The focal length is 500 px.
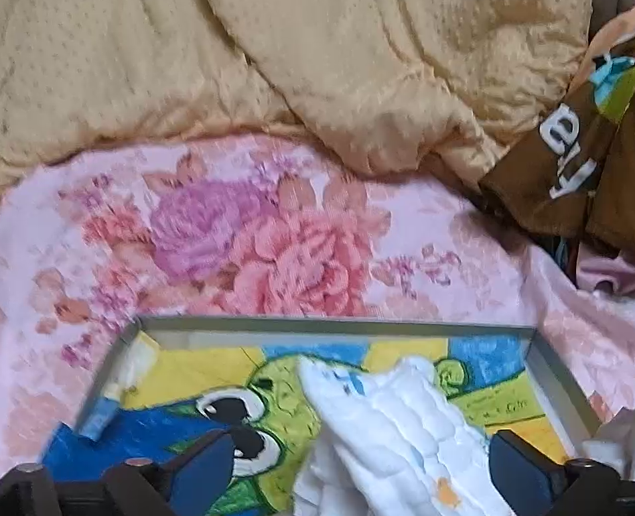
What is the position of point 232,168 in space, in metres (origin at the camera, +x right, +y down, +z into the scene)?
(-0.094, -0.099, 0.542)

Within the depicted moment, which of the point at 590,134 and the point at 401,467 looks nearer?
the point at 401,467

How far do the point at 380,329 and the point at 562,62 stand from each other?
1.389 feet

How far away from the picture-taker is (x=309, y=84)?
1.847ft

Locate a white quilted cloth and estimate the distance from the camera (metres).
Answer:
[410,460], 0.191 metres

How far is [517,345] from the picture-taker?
400mm

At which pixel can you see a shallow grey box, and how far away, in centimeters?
(329, 326), 40.7 centimeters

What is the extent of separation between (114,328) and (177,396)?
0.091 meters

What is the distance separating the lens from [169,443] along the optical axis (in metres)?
0.314

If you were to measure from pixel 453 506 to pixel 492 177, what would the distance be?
0.388 m

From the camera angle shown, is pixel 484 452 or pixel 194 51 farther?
pixel 194 51

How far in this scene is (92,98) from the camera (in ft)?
1.773

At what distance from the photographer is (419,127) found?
0.512 m

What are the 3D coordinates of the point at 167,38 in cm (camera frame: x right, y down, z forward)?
(-20.0, -29.1, 59.6)

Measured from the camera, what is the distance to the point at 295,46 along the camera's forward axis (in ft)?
2.008

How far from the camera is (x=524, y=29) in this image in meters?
0.580

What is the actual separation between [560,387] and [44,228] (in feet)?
1.600

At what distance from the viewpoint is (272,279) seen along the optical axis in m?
0.473

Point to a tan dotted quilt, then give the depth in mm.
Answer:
(222, 24), 632 mm

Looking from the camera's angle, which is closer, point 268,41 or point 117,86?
point 117,86
